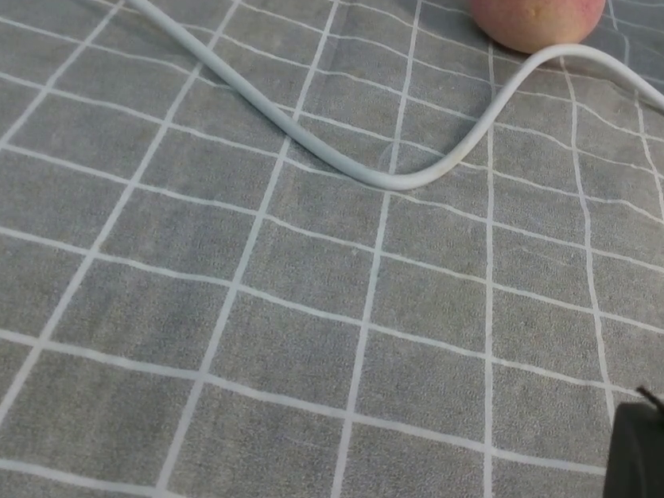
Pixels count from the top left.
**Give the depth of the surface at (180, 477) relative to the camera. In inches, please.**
7.6 in from the camera.

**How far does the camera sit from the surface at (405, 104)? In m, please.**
It's roughly 0.344 m from the lens.

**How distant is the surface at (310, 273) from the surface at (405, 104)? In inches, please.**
Straight line: 4.9 in.

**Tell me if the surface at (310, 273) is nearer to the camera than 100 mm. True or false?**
false

